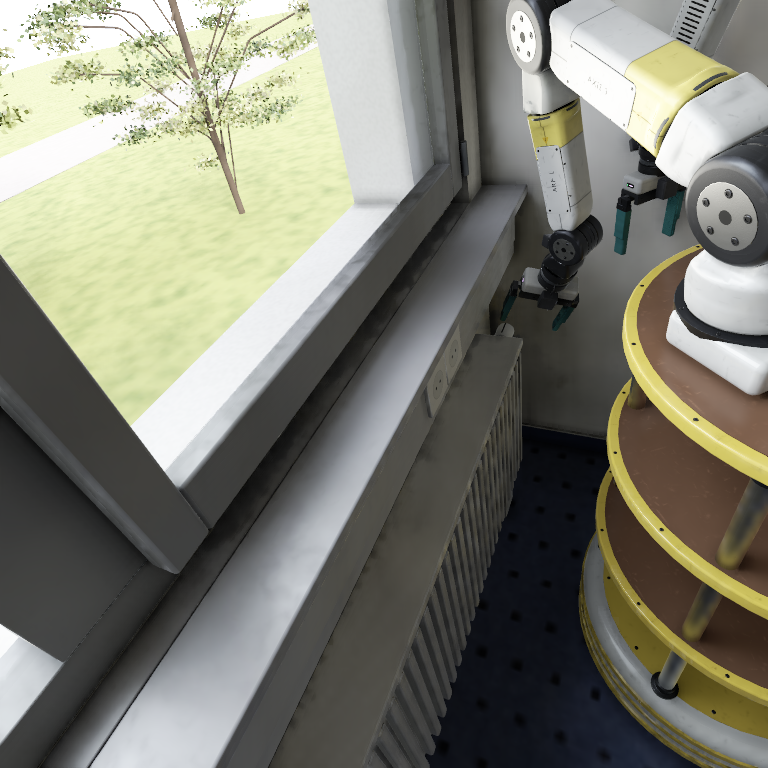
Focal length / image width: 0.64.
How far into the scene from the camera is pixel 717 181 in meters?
0.504

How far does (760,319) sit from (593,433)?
1112mm

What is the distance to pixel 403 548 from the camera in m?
0.830

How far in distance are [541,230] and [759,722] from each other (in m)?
1.073

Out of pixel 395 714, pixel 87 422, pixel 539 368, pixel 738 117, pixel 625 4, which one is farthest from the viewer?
pixel 539 368

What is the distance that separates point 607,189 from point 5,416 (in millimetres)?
1155

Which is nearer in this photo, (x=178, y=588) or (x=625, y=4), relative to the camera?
(x=178, y=588)

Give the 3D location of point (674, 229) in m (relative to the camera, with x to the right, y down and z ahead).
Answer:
(0.613, -0.326, 1.064)

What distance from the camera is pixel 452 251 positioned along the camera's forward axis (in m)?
0.994

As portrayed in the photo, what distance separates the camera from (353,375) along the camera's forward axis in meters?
0.769

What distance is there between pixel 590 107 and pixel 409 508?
871 mm

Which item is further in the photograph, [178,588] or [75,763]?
[178,588]

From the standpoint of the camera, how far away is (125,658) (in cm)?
50.2

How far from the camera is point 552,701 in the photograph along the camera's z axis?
3.793 ft

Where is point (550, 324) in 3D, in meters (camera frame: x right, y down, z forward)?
(0.462, -0.165, 1.398)

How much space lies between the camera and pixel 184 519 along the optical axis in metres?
0.503

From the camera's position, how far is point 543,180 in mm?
860

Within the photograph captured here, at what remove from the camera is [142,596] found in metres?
0.520

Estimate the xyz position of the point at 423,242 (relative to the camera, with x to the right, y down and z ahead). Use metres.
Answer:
(0.082, -0.294, 1.046)

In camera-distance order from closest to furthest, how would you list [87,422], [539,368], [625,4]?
[87,422], [625,4], [539,368]

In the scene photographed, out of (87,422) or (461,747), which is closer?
(87,422)

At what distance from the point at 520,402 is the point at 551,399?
0.354 metres

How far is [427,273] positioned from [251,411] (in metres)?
0.503
